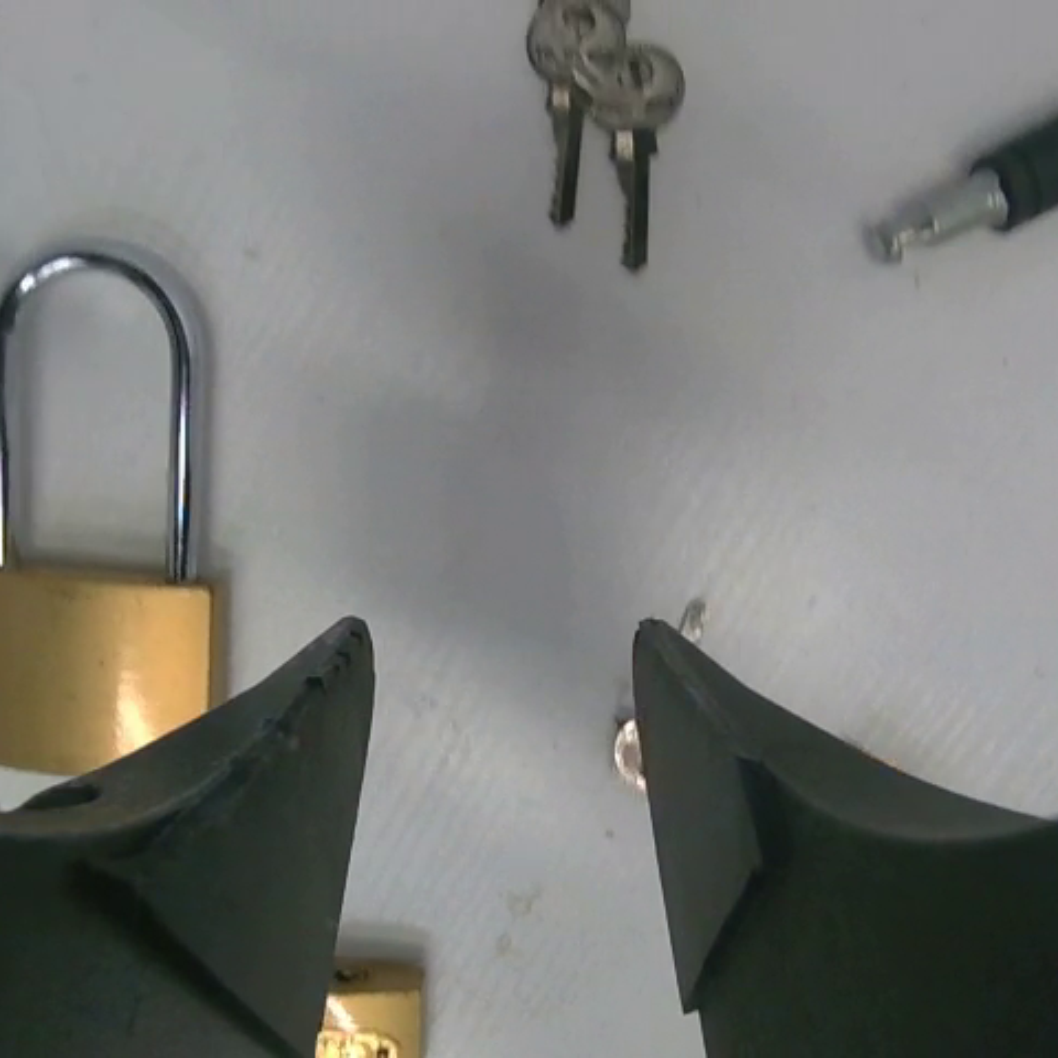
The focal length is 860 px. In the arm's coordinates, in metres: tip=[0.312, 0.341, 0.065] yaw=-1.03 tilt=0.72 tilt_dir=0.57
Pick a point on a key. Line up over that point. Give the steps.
Key: pixel (594, 38)
Spot straight below the gripper: (511, 582)
Error right in the picture ≈ 0.016 m
Error up in the picture ≈ 0.113 m
Picture right, in the arm's axes = (cos(yaw), sin(yaw)) = (cos(-1.03), sin(-1.03)) = (0.515, -0.857)
Picture up, in the arm's axes = (-sin(yaw), cos(yaw)) = (0.857, 0.515)
Move = error right × picture right + error up × picture up = 0.016 × (0.515, -0.857) + 0.113 × (0.857, 0.515) = (0.105, 0.044) m
Target = tip + move = (0.312, 0.341) + (0.105, 0.044) = (0.417, 0.385) m
Length of the move = √(0.105² + 0.044²) = 0.114 m
Lined up to begin with (within 0.02 m)? 0.114 ≥ 0.02, so no
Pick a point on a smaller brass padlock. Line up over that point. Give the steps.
Smaller brass padlock: pixel (373, 997)
Spot straight below the gripper: (511, 582)
Error right in the picture ≈ -0.031 m
Error up in the picture ≈ -0.099 m
Picture right, in the arm's axes = (cos(yaw), sin(yaw)) = (cos(-1.03), sin(-1.03)) = (0.515, -0.857)
Picture up, in the arm's axes = (-sin(yaw), cos(yaw)) = (0.857, 0.515)
Move = error right × picture right + error up × picture up = -0.031 × (0.515, -0.857) + (-0.099) × (0.857, 0.515) = (-0.101, -0.024) m
Target = tip + move = (0.312, 0.341) + (-0.101, -0.024) = (0.211, 0.317) m
Length of the move = √((-0.101)² + (-0.024)²) = 0.104 m
Lined up to begin with (within 0.02 m)? 0.104 ≥ 0.02, so no
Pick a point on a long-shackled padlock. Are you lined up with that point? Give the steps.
Long-shackled padlock: pixel (84, 662)
Spot straight below the gripper: (511, 582)
Error right in the picture ≈ -0.091 m
Error up in the picture ≈ -0.015 m
Picture right, in the arm's axes = (cos(yaw), sin(yaw)) = (cos(-1.03), sin(-1.03)) = (0.515, -0.857)
Picture up, in the arm's axes = (-sin(yaw), cos(yaw)) = (0.857, 0.515)
Move = error right × picture right + error up × picture up = -0.091 × (0.515, -0.857) + (-0.015) × (0.857, 0.515) = (-0.060, 0.070) m
Target = tip + move = (0.312, 0.341) + (-0.060, 0.070) = (0.252, 0.411) m
Length of the move = √((-0.060)² + 0.070²) = 0.092 m
Lined up (within 0.02 m)? 0.092 ≥ 0.02, so no
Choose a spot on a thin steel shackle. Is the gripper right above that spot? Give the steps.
Thin steel shackle: pixel (124, 263)
Spot straight below the gripper: (511, 582)
Error right in the picture ≈ -0.083 m
Error up in the picture ≈ 0.068 m
Picture right, in the arm's axes = (cos(yaw), sin(yaw)) = (cos(-1.03), sin(-1.03)) = (0.515, -0.857)
Picture up, in the arm's axes = (-sin(yaw), cos(yaw)) = (0.857, 0.515)
Move = error right × picture right + error up × picture up = -0.083 × (0.515, -0.857) + 0.068 × (0.857, 0.515) = (0.016, 0.106) m
Target = tip + move = (0.312, 0.341) + (0.016, 0.106) = (0.328, 0.447) m
Length of the move = √(0.016² + 0.106²) = 0.107 m
Lined up (within 0.02 m)? 0.107 ≥ 0.02, so no
